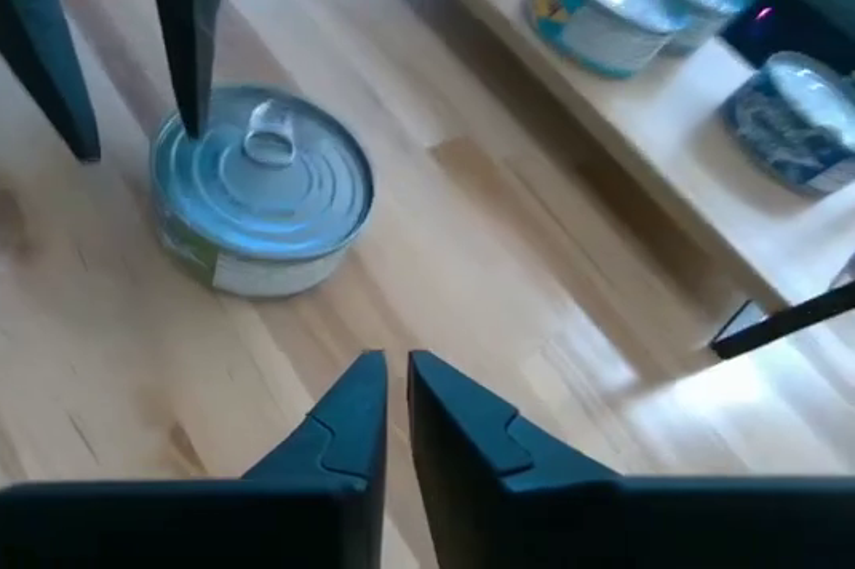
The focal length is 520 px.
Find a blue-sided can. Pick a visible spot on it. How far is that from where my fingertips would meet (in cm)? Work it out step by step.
Where the fingertips would meet: at (404, 372), depth ≈ 10.9 cm
Blue-sided can: at (611, 31), depth ≈ 27.2 cm
Ahead = object depth − fingertip depth = 27.2 − 10.9 = 16.3 cm
Right of the fingertips ≈ 12.5 cm
Down from the fingertips ≈ -15.2 cm
Straight-line distance = √(ahead² + right² + down²) = √(16.3² + 12.5² + (-15.2)²) = 25.6 cm
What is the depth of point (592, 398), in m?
0.234
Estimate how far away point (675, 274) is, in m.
0.299
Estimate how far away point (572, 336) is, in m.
0.249
